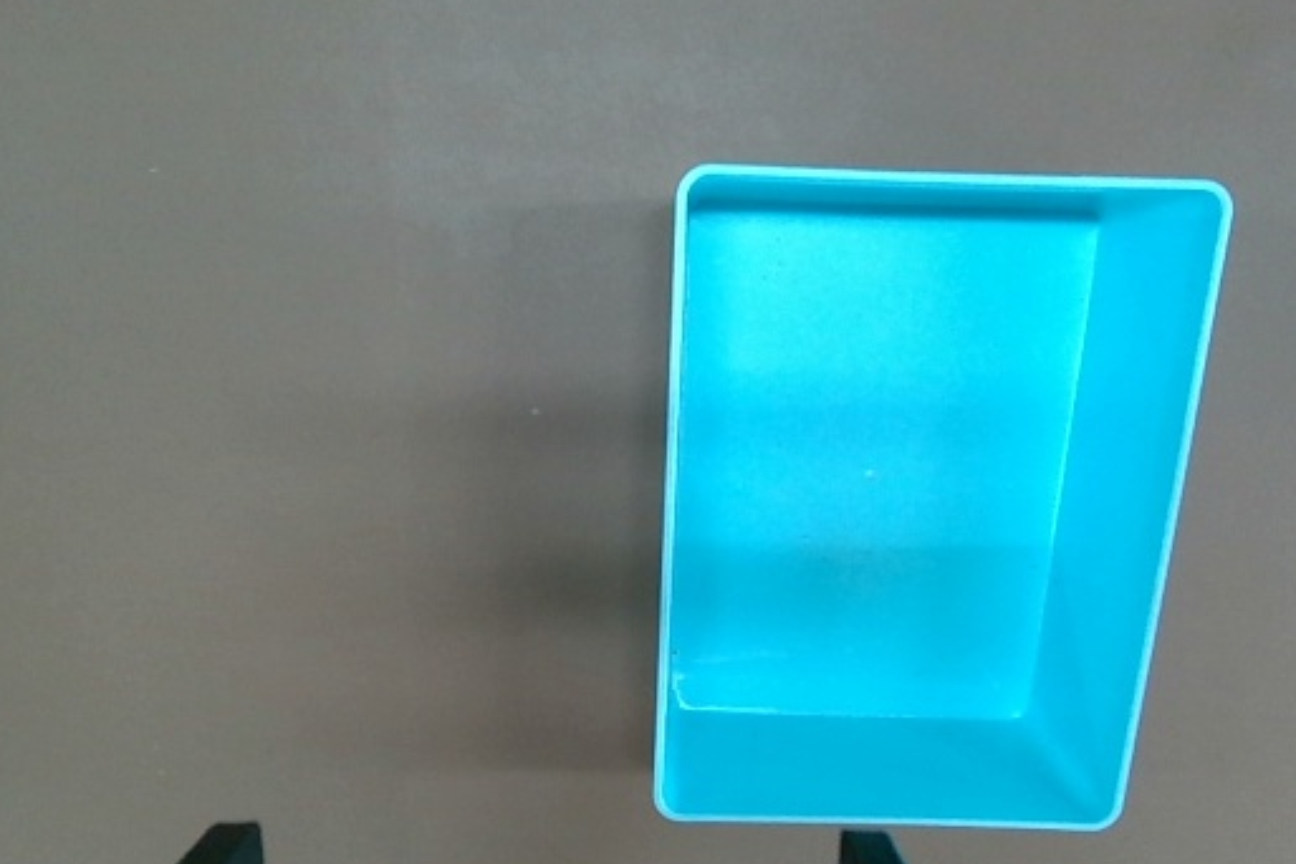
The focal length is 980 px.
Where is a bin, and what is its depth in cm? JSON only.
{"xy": [1135, 521], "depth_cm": 48.4}
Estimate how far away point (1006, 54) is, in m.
0.49
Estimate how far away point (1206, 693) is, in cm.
58.7
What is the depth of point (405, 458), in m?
0.55
